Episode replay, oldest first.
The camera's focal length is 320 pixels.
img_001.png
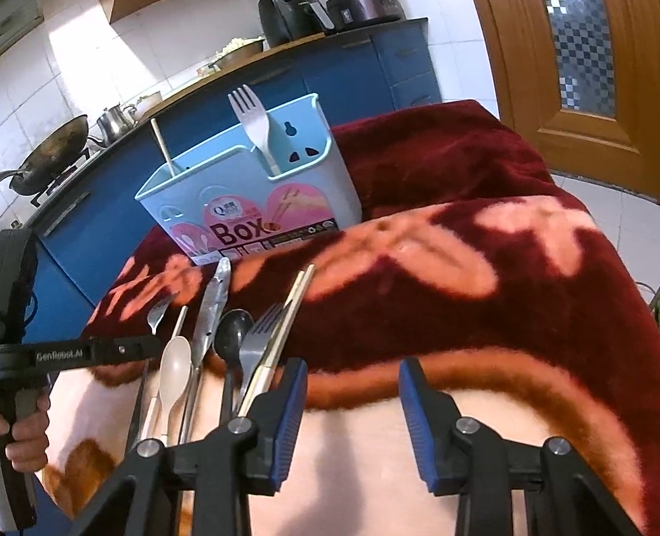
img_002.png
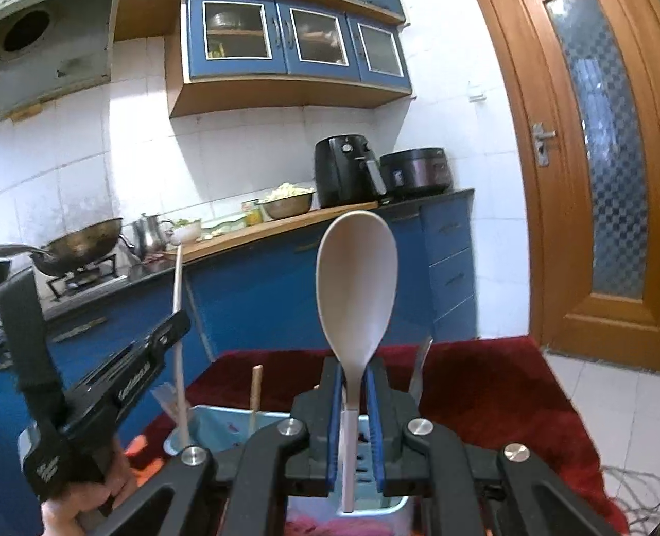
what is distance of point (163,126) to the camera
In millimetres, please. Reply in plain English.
The depth is 1019 millimeters.
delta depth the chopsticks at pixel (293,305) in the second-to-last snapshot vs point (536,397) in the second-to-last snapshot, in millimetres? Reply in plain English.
The chopsticks at pixel (293,305) in the second-to-last snapshot sits 98 millimeters further back.
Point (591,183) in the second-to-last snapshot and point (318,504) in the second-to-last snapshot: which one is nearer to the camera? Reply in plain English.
point (318,504) in the second-to-last snapshot
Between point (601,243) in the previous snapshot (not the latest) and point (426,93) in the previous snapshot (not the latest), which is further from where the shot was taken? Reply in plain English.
Looks like point (426,93) in the previous snapshot (not the latest).
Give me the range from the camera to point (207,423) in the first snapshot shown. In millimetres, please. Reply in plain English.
The camera is 162 millimeters from point (207,423) in the first snapshot shown.
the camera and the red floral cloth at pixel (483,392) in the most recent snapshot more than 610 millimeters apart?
no
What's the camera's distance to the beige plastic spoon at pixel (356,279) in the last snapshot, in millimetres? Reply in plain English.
It's 127 millimeters away.
